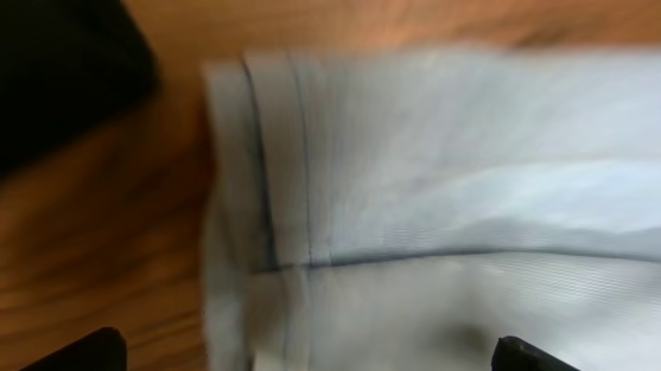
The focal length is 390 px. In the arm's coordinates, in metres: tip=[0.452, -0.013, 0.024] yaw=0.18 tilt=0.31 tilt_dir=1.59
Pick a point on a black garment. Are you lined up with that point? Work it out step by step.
Black garment: at (42, 63)
Going straight down, the gripper lands at: (303, 308)
Gap right in the picture ≈ -0.072 m
Gap up in the picture ≈ 0.071 m
Picture right, in the arm's axes = (cos(yaw), sin(yaw)) = (cos(0.18), sin(0.18)) = (0.984, 0.179)
Picture up, in the arm's axes = (-sin(yaw), cos(yaw)) = (-0.179, 0.984)
Move = gap right · picture right + gap up · picture up = -0.072 · (0.984, 0.179) + 0.071 · (-0.179, 0.984) = (-0.084, 0.057) m
Goal = tip + move = (0.452, -0.013) + (-0.084, 0.057) = (0.368, 0.044) m
Distance to move = √((-0.084)² + 0.057²) = 0.102 m
Lined up (within 0.02 m)? 0.102 ≥ 0.02, so no
